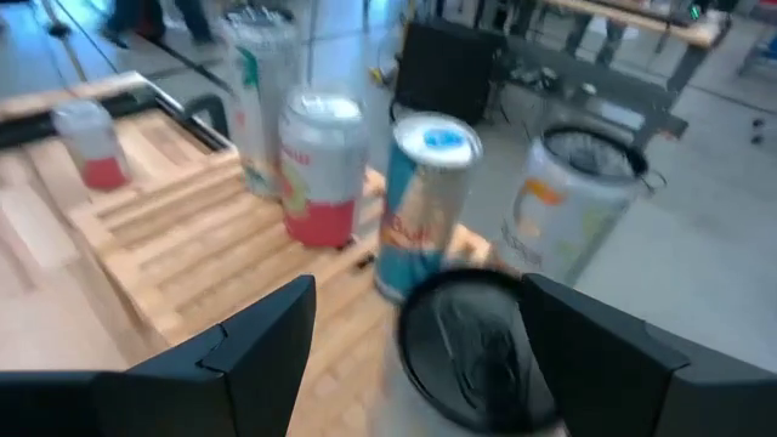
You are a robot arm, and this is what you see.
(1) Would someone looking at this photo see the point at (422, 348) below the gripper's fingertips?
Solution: Yes.
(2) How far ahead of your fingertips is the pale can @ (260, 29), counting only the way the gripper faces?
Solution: That'd be 0.211 m.
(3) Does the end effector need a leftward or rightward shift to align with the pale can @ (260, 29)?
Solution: Left, no doubt.
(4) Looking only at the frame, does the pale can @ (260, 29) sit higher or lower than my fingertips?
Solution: In the frame, the pale can @ (260, 29) appears higher than the fingertips.
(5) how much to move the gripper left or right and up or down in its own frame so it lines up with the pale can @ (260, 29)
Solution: It's 0.100 m left and 0.085 m up in the gripper's frame.
